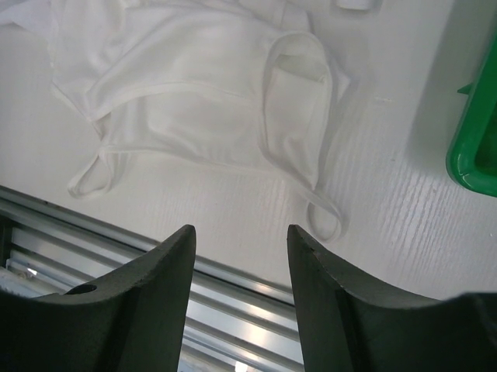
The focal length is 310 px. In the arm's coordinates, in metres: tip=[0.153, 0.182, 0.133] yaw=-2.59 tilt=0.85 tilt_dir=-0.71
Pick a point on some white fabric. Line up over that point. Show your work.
White fabric: pixel (225, 83)
Going straight down, the gripper lands at: (288, 201)
Offset right in the image ≈ -0.055 m
Offset up in the image ≈ 0.103 m
Image right, in the arm's axes = (cos(yaw), sin(yaw)) = (cos(-2.59), sin(-2.59)) = (-0.852, -0.524)
Image up, in the arm's axes = (-sin(yaw), cos(yaw)) = (0.524, -0.852)
Move = offset right × image right + offset up × image up = -0.055 × (-0.852, -0.524) + 0.103 × (0.524, -0.852) = (0.101, -0.059) m
New position = tip + move = (0.153, 0.182) + (0.101, -0.059) = (0.254, 0.123) m
Distance to move = √(0.101² + (-0.059)²) = 0.117 m
Lined up before moving (within 0.02 m)? 0.117 ≥ 0.02, so no
